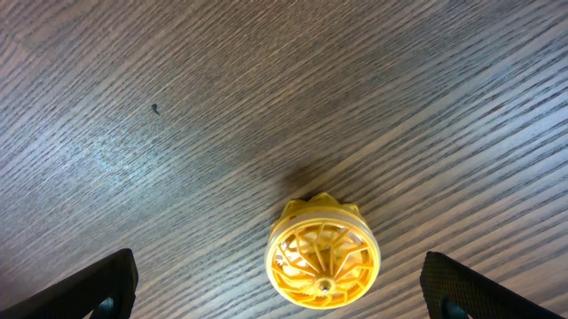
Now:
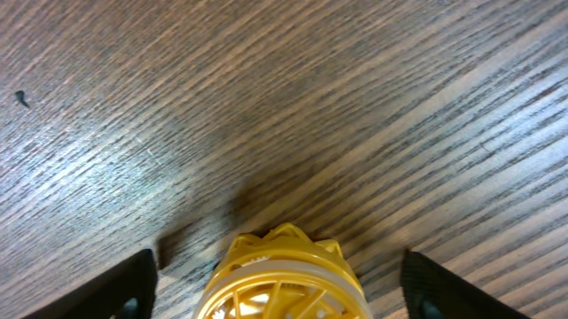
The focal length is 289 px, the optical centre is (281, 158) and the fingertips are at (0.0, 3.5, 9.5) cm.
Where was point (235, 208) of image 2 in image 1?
[289, 182]
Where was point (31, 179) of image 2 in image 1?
[154, 161]
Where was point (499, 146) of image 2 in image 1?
[465, 143]
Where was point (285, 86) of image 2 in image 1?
[326, 103]
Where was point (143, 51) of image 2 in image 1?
[236, 80]
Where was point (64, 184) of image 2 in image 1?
[175, 165]
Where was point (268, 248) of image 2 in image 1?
[312, 206]
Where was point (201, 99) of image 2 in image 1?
[271, 111]
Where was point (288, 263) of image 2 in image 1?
[327, 213]
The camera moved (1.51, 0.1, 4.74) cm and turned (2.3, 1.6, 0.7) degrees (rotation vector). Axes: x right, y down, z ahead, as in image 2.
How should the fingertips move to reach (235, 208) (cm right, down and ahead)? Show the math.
In image 1: (289, 182)
Lens distortion: small
Corrected for the turn = (289, 182) rotated by (-2.3, -1.6, -0.7) degrees = (281, 194)
Shift in x = 281 - 235 = 46 px
Pixels from centre = 281 - 281 = 0 px
Depth = (focal length * move right - pixels from centre * move ahead) / shift = (289 * 1.51 - 0 * 4.74) / 46 = (436.39 - 0) / 46 = 436.39 / 46 = 9.5 cm
Right of the camera = (x - centre x) * depth / focal length = (235 - 281) * 9.5 / 289 = -1.5 cm
Down from the camera = (y - centre y) * depth / focal length = (208 - 158) * 9.5 / 289 = 1.6 cm
From the fingertips = (right, down, depth) - fingertips = (-1.5, 1.6, 9.5) - (0.0, 3.5, 9.5) = (-1.5, -1.9, 0.0) cm
Between the fingers? maybe
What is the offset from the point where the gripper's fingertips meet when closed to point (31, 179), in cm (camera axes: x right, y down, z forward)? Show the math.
In image 1: (154, 161)
Lens distortion: small
Corrected for the turn = (154, 161) rotated by (-2.3, -1.6, -0.7) degrees = (144, 174)
Shift in x = 144 - 31 = 113 px
Pixels from centre = 144 - 281 = -137 px
Depth = (focal length * move right - pixels from centre * move ahead) / shift = (289 * 1.51 - (-137) * 4.74) / 113 = (436.39 - (-649.38)) / 113 = 1085.77 / 113 = 9.6 cm
Right of the camera = (x - centre x) * depth / focal length = (31 - 281) * 9.6 / 289 = -8.3 cm
Down from the camera = (y - centre y) * depth / focal length = (179 - 158) * 9.6 / 289 = 0.7 cm
From the fingertips = (right, down, depth) - fingertips = (-8.3, 0.7, 9.6) - (0.0, 3.5, 9.5) = (-8.3, -2.8, 0.1) cm
Between the fingers? no
